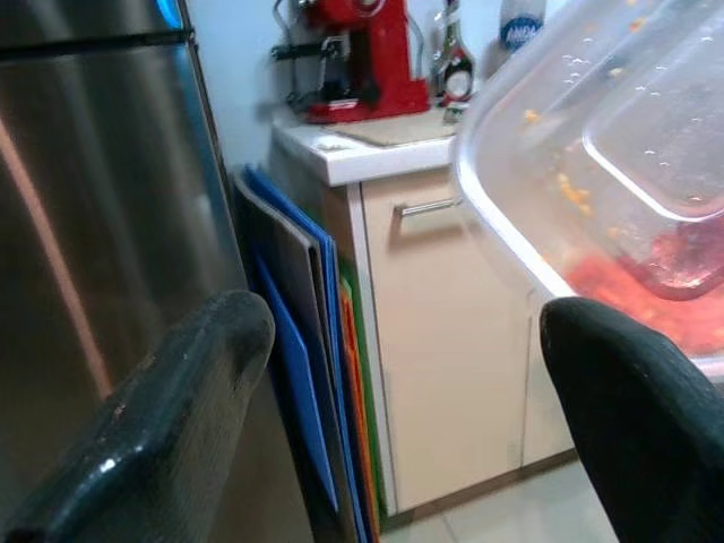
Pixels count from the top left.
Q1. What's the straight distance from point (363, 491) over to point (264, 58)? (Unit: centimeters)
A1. I get 89.5cm.

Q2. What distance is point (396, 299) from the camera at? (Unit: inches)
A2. The camera is 28.4in from point (396, 299).

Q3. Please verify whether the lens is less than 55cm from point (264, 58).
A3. No

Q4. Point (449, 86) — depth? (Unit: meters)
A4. It's 1.057m away.

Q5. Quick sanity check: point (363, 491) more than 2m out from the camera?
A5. No

